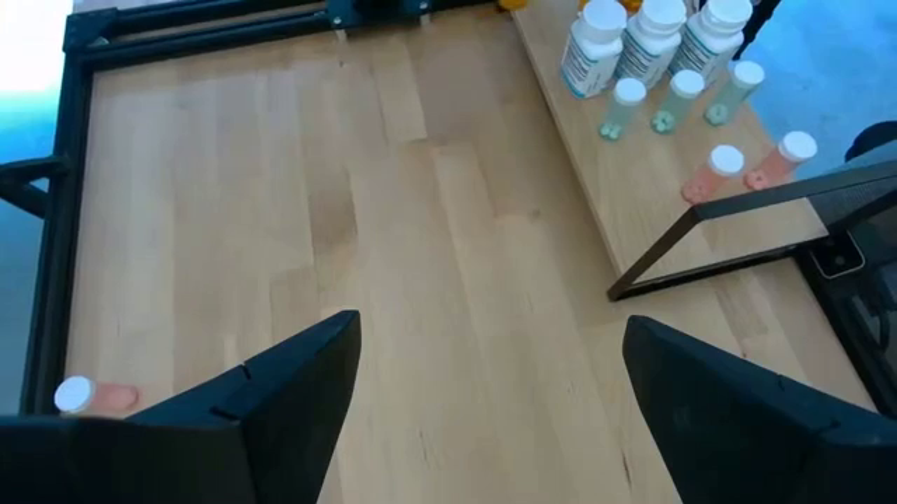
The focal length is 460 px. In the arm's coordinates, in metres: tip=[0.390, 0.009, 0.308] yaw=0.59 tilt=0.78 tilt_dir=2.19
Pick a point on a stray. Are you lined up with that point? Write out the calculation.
Stray: at (77, 398)
Spot straight below the gripper: (476, 428)
Error right in the image ≈ -0.312 m
Error up in the image ≈ 0.016 m
Image right, in the arm's axes = (cos(yaw), sin(yaw)) = (cos(0.59), sin(0.59)) = (0.831, 0.556)
Image up, in the arm's axes = (-sin(yaw), cos(yaw)) = (-0.556, 0.831)
Move = error right × image right + error up × image up = -0.312 × (0.831, 0.556) + 0.016 × (-0.556, 0.831) = (-0.268, -0.160) m
Target = tip + move = (0.390, 0.009) + (-0.268, -0.160) = (0.122, -0.151) m
Distance to move = √((-0.268)² + (-0.160)²) = 0.312 m
Lined up (within 0.02 m)? 0.312 ≥ 0.02, so no
